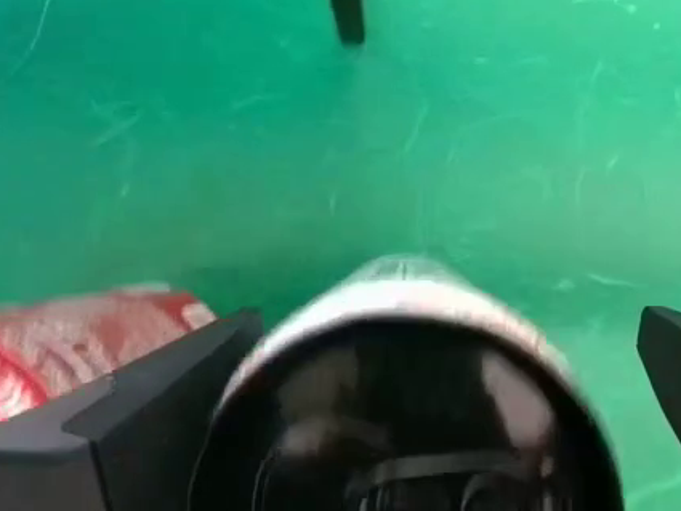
Prompt: the move, not forward, that aims the claw at the red can at pixel x=42, y=353? A rough figure will do.
Response: 10 centimeters to the left; 1 centimeter down.

Prompt: How far away does the red can at pixel x=42, y=353 sit from the point where this was shot? A rough figure will do.
Response: 13 centimeters.

